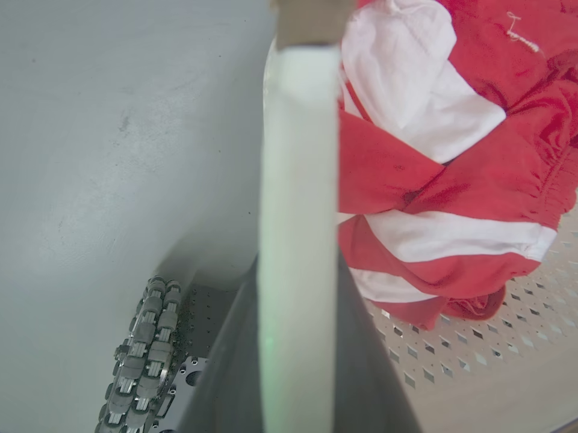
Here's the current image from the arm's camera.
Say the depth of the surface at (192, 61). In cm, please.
18.4
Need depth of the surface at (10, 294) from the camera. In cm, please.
22.3
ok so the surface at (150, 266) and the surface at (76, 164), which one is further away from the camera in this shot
surface at (150, 266)
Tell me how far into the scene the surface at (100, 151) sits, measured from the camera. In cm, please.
19.6
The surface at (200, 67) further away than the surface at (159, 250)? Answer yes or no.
no
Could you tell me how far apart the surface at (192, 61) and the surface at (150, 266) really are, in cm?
15.2
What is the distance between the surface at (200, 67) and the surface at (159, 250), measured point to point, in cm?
13.5
